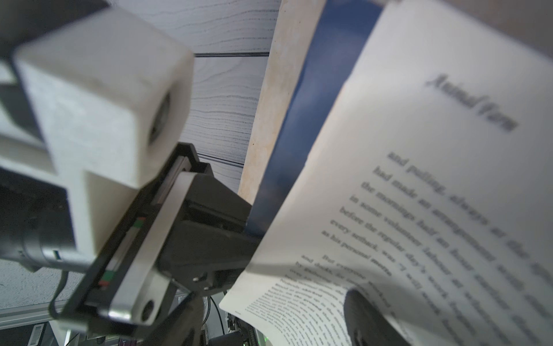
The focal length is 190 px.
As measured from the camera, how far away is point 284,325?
131 mm

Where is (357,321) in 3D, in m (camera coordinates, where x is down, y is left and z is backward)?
(0.057, -0.036, -0.084)

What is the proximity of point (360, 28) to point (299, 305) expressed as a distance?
0.399 feet

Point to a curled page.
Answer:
[389,210]

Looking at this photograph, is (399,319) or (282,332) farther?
(282,332)

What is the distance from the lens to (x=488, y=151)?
5.1 cm

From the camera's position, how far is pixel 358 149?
0.201 ft

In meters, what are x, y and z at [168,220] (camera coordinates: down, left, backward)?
(0.018, 0.051, -0.094)

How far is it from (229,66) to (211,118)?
10.0cm

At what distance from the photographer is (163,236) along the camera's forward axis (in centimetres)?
9.0

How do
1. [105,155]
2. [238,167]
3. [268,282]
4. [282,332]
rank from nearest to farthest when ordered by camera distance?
[105,155] → [268,282] → [282,332] → [238,167]

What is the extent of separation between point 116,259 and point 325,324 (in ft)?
0.367

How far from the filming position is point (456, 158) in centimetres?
5.4

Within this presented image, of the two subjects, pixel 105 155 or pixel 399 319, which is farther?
pixel 399 319

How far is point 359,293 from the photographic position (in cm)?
8.9

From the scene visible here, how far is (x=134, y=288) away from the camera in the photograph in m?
0.077

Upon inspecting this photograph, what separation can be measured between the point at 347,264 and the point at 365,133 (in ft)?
0.184

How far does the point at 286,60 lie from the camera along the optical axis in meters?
0.271
